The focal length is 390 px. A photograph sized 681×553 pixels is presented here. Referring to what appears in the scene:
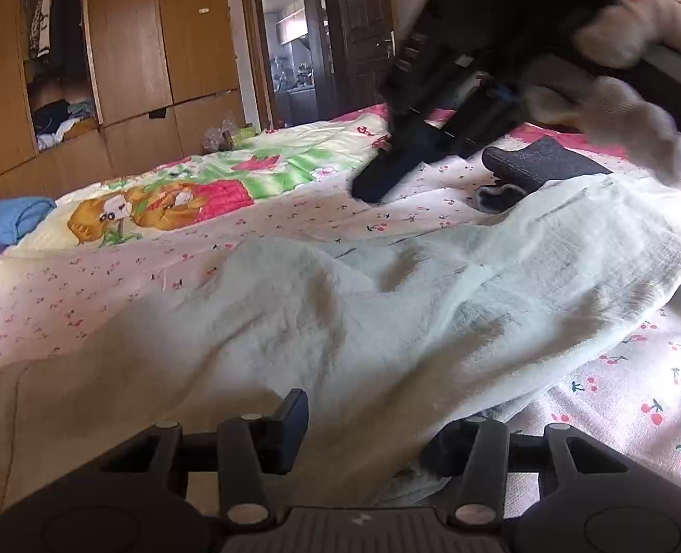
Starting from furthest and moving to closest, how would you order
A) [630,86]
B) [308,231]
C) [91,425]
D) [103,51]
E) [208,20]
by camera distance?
1. [208,20]
2. [103,51]
3. [308,231]
4. [91,425]
5. [630,86]

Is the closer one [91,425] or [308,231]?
[91,425]

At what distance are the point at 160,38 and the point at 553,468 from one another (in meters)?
2.319

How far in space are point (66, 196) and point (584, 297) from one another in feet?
3.979

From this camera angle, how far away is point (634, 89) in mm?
112

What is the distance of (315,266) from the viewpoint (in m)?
0.230

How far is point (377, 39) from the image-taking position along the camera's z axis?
233.0cm

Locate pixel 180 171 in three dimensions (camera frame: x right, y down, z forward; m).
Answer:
(-0.393, -0.261, 0.872)

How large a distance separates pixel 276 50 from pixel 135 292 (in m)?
4.102

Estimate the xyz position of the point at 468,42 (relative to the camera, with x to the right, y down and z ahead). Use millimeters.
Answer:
(57, -109, 148)

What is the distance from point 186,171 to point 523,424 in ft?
2.924

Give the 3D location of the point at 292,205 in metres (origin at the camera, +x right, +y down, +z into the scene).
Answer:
(-0.059, -0.088, 0.472)

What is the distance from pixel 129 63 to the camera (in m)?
1.615

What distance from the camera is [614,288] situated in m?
0.230

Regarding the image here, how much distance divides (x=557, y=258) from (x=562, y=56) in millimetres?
180

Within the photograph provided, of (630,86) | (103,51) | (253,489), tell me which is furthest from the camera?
(103,51)

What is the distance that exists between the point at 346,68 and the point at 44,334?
3116 mm

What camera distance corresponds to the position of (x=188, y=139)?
6.503 ft

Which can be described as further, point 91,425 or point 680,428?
point 91,425

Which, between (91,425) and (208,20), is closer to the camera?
(91,425)

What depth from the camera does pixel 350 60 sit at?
2729 mm

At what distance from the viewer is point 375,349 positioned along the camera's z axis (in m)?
0.182

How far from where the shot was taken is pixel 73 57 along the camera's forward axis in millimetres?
1472
